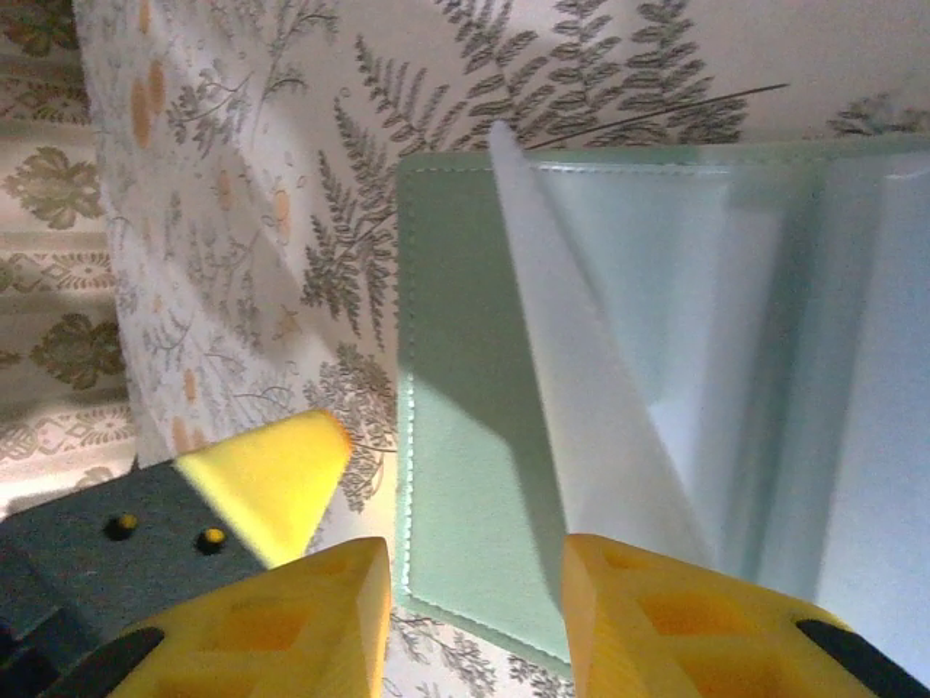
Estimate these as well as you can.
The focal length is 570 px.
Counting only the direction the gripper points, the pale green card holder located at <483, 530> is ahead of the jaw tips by 2.4 cm.
